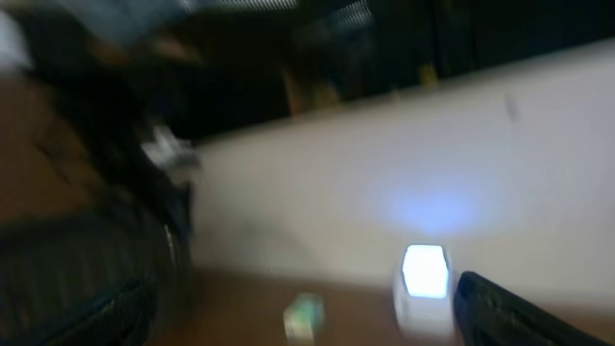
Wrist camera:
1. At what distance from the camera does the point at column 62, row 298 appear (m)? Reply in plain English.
The depth of the point at column 62, row 298 is 0.512 meters.
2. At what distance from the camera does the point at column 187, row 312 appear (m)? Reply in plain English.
The depth of the point at column 187, row 312 is 0.706 meters.
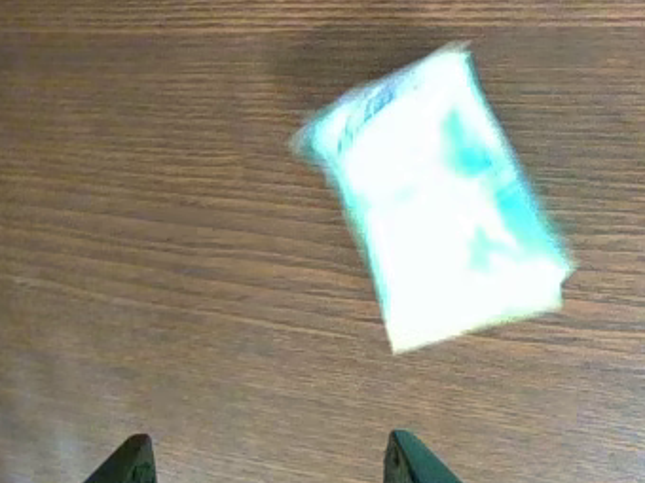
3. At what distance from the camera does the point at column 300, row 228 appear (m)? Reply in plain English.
The depth of the point at column 300, row 228 is 0.220 meters.
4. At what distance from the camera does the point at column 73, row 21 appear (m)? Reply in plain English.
The depth of the point at column 73, row 21 is 0.234 meters.
